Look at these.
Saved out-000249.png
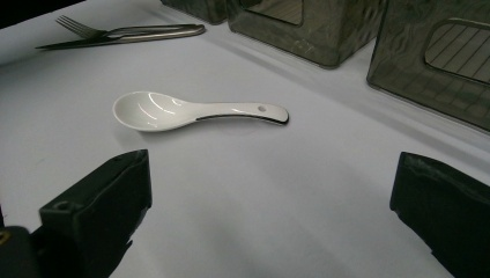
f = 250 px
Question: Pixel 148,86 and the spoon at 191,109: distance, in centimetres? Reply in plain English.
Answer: Close to 7.5 centimeters.

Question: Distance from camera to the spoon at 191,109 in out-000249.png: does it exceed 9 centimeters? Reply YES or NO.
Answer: YES.

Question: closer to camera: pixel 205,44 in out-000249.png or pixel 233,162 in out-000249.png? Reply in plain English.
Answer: Going with pixel 233,162 in out-000249.png.

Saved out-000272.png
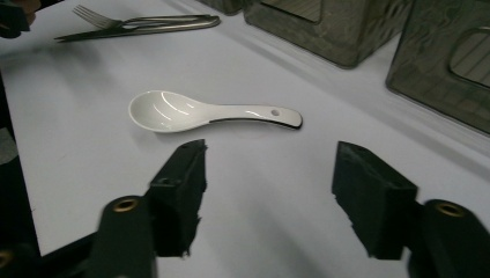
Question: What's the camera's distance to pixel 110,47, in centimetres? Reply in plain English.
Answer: Estimated at 31.6 centimeters.

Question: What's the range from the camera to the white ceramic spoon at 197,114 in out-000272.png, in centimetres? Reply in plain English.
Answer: I'd say 20.7 centimeters.

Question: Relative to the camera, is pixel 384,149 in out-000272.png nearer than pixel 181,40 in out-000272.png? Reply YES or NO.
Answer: YES.

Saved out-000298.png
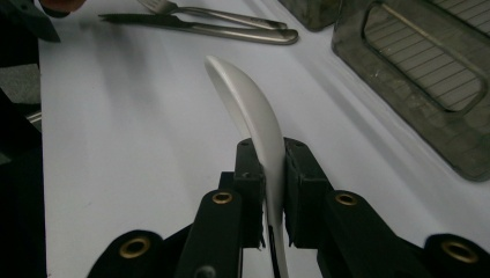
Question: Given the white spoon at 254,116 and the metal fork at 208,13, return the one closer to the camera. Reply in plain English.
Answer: The white spoon is closer to the camera.

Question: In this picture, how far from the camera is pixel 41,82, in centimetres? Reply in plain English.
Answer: Depth: 25.6 centimeters.

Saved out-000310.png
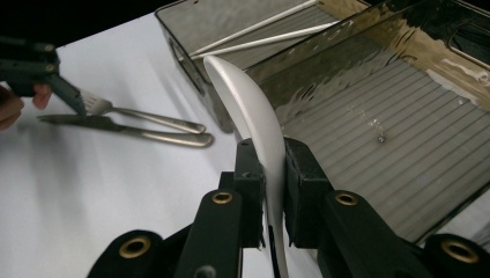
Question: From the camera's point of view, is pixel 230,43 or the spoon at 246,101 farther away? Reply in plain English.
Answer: The more distant is pixel 230,43.

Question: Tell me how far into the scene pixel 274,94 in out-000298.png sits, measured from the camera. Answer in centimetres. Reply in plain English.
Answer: Somewhere near 20.7 centimeters.

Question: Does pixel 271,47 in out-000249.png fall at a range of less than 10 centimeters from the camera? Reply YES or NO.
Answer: NO.

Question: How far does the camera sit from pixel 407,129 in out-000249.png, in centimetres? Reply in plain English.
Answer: It's 16.5 centimeters away.

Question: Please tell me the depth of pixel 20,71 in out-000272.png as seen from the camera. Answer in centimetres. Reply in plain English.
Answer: Depth: 31.5 centimeters.

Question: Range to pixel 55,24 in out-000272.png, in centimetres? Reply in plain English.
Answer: I'd estimate 38.4 centimeters.

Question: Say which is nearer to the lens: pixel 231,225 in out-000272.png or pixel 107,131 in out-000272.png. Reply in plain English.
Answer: That would be pixel 231,225 in out-000272.png.

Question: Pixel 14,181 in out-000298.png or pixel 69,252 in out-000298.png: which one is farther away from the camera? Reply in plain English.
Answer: Pixel 14,181 in out-000298.png, I'd say.

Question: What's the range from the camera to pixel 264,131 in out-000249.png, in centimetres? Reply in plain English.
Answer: I'd say 18.4 centimeters.

